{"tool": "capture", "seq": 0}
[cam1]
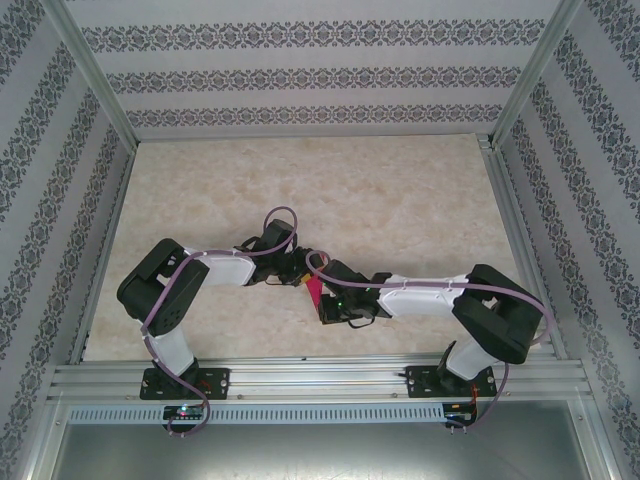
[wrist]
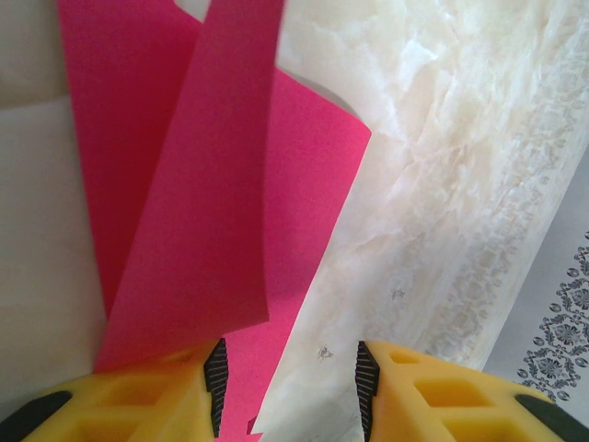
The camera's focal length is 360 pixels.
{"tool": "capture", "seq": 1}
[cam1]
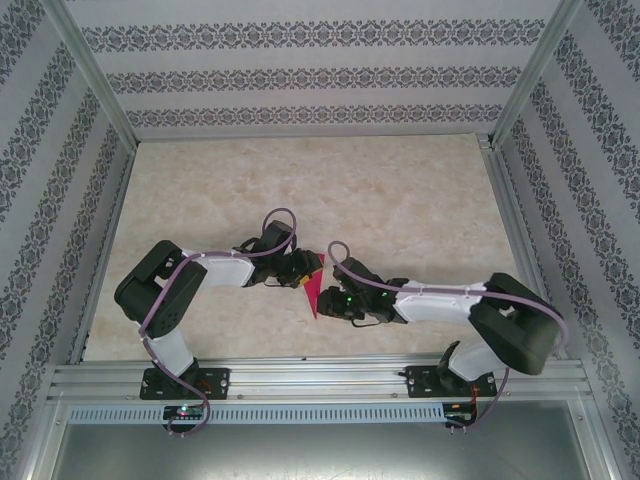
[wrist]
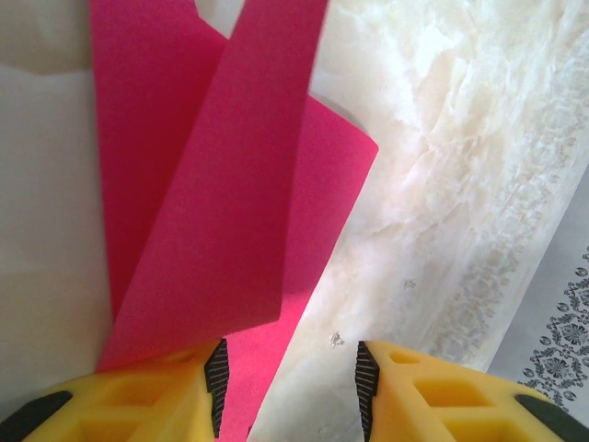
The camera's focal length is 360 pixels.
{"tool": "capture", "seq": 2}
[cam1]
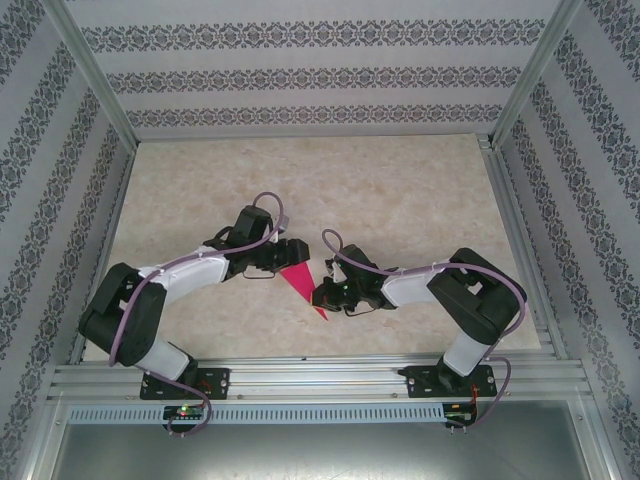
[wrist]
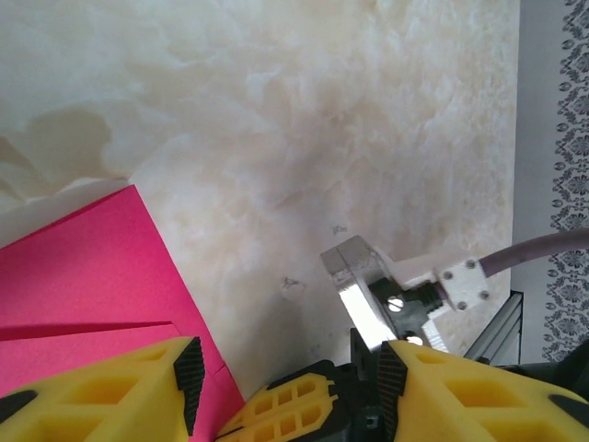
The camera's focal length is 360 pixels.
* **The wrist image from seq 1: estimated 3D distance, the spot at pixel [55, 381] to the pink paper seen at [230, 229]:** 0.043 meters
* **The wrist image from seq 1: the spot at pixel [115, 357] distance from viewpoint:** 0.072 meters
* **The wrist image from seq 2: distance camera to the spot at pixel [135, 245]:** 0.142 meters
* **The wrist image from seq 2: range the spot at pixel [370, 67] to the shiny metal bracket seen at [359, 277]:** 0.168 meters
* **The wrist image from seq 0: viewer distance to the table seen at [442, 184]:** 0.163 meters
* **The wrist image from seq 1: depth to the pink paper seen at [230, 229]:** 0.078 meters
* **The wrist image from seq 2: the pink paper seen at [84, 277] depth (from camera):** 0.129 meters
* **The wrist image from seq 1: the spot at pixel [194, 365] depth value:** 0.075 meters
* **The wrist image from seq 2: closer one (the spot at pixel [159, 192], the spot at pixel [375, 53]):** the spot at pixel [159, 192]
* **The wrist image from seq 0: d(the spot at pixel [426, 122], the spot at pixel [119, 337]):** 0.118 meters
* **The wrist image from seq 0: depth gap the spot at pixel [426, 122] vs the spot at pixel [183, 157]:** 0.064 meters
